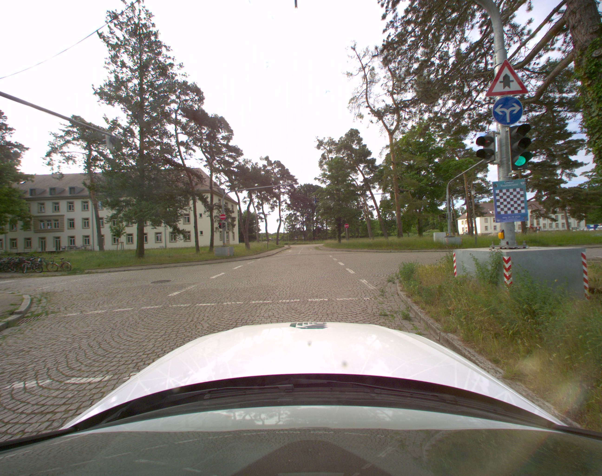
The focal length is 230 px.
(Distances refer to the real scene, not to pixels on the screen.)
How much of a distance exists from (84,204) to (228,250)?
45.4 m

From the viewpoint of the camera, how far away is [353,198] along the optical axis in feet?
105

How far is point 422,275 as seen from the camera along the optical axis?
5958 mm

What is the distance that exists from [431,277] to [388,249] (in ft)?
63.8

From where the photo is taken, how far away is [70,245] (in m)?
45.9

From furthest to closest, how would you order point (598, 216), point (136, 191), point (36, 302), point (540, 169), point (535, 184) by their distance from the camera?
1. point (598, 216)
2. point (540, 169)
3. point (535, 184)
4. point (136, 191)
5. point (36, 302)

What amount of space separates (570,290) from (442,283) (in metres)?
1.91

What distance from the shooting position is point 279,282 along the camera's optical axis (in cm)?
792

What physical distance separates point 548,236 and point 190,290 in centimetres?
2844

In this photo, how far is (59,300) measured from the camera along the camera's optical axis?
743 cm

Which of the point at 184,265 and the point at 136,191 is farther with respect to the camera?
the point at 136,191

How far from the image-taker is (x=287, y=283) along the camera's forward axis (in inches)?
303

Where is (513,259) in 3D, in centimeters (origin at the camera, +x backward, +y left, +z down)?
(-402, -372, 40)

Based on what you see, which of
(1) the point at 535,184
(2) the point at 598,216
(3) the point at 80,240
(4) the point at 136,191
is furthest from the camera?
(2) the point at 598,216

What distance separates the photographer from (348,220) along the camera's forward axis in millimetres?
33558

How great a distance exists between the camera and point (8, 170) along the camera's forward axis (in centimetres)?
1965

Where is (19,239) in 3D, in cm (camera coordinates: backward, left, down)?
(-4577, 5811, 49)

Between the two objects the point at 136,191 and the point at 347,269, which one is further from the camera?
the point at 136,191

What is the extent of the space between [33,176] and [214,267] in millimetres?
57387

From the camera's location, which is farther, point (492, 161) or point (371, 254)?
point (371, 254)

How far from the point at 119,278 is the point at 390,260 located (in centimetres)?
1473

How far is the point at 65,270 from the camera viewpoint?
15.7 metres

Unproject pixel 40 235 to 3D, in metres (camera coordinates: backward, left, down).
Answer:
(-45.73, 53.83, -0.17)
